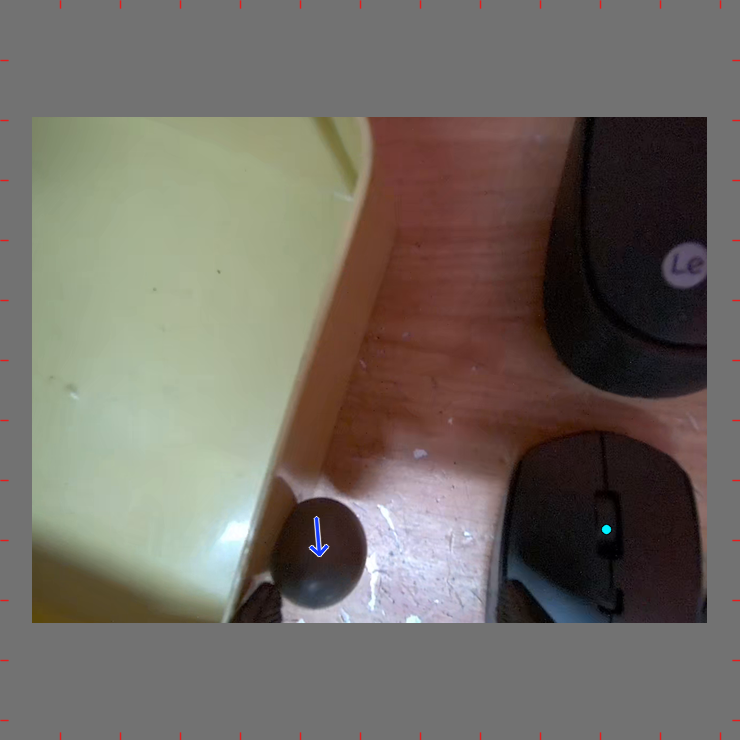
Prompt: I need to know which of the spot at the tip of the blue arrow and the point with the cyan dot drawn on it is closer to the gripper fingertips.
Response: the spot at the tip of the blue arrow

